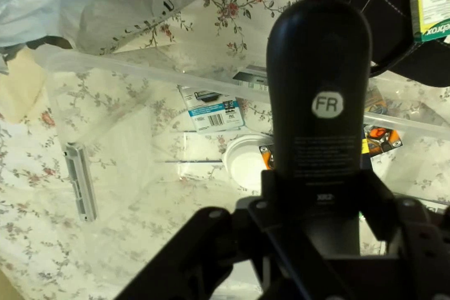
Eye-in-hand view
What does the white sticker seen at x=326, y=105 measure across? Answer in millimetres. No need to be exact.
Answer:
14
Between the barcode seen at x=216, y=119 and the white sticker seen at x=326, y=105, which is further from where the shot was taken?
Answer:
barcode
